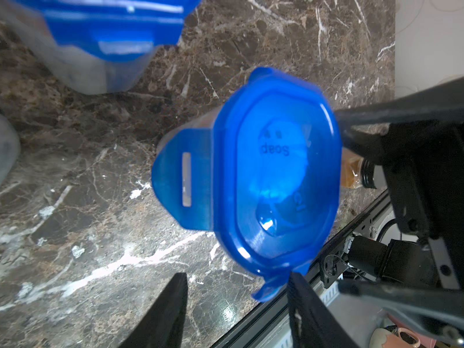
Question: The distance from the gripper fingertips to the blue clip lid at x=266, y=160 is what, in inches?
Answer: Approximately 2.3 inches

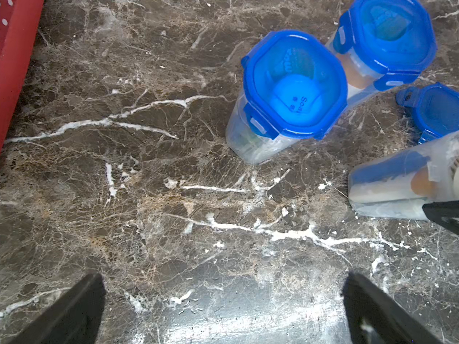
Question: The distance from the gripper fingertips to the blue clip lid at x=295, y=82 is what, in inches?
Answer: Approximately 5.8 inches

